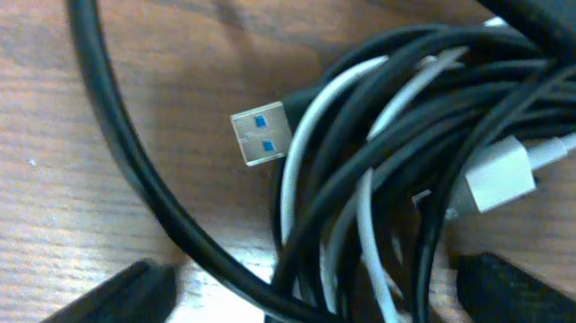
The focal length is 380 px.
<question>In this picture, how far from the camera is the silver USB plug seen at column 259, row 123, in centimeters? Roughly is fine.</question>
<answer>9</answer>
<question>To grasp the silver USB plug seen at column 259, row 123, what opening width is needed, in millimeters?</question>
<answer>13</answer>
